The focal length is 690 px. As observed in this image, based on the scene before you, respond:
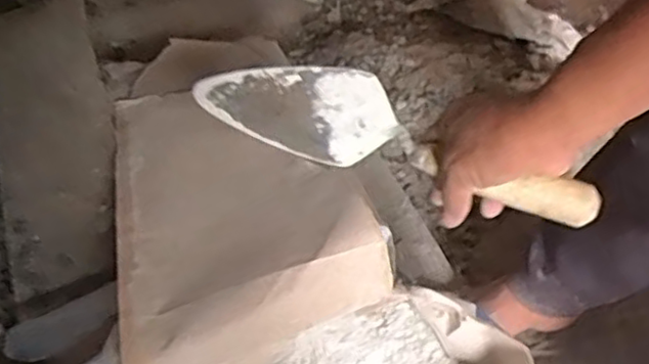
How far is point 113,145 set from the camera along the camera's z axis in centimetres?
68.4

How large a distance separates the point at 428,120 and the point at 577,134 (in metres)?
0.57

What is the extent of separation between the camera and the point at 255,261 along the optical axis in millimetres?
549

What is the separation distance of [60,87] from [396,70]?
51.8 centimetres

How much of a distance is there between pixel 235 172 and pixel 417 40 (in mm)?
599

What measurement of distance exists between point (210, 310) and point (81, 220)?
213mm

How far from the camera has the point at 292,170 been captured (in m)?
0.64

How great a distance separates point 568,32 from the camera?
3.500ft

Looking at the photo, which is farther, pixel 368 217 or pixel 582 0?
pixel 582 0

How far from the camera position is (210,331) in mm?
508

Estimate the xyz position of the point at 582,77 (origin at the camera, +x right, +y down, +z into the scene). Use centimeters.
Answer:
(16.2, -6.6, 43.2)

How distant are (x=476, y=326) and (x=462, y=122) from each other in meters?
0.18

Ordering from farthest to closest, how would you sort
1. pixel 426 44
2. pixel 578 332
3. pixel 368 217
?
pixel 426 44
pixel 578 332
pixel 368 217

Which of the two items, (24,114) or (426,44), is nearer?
(24,114)

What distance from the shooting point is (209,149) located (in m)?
0.67

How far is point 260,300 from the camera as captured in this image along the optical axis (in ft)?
1.70

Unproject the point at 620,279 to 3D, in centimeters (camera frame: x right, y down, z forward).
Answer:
(31.5, 10.4, 73.2)

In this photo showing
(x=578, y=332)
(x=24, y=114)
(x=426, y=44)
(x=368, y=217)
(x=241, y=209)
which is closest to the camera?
(x=368, y=217)

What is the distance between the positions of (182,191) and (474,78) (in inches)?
22.03

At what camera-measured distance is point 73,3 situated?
811 mm

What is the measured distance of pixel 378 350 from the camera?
62.5 centimetres

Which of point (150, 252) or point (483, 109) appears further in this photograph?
point (150, 252)

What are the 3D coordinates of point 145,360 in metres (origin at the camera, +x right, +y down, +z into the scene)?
(-0.128, 0.128, 0.495)
